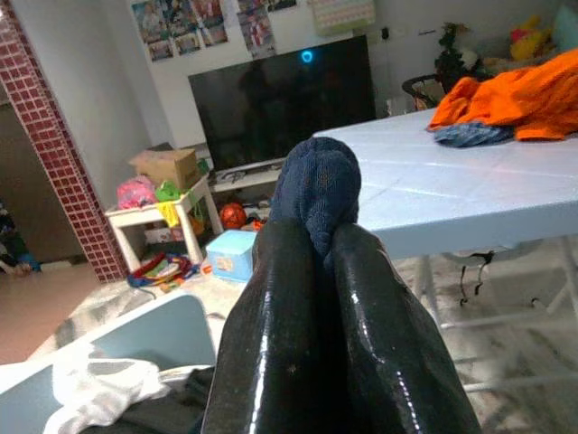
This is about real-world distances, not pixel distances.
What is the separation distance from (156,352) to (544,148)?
61.9cm

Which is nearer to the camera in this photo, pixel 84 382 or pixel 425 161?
pixel 84 382

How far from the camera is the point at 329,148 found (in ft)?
0.325

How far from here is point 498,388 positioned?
3.222 feet

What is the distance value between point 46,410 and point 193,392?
0.590 feet

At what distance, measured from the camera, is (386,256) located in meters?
0.080

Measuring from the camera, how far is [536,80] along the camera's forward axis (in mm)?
541

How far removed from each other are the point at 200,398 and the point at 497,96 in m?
0.632

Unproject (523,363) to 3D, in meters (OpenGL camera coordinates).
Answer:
(0.658, -0.421, -1.046)

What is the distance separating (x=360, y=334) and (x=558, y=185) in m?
0.434

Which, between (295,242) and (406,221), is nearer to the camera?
(295,242)

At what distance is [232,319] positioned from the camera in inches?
2.66

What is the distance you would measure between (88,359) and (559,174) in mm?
580

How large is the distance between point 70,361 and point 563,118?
2.434 ft

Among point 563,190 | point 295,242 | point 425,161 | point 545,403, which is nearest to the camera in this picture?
point 295,242

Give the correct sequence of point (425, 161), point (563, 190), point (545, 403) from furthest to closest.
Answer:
point (545, 403), point (425, 161), point (563, 190)

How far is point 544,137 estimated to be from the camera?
0.560m

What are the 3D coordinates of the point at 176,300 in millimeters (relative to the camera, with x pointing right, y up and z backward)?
(-171, -124, -539)

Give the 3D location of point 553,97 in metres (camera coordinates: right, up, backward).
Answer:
(0.387, 0.178, -0.546)

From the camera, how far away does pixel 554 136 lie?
0.539m

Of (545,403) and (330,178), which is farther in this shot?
(545,403)

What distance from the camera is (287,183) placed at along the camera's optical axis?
98 millimetres

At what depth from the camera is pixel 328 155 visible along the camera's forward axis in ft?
0.313
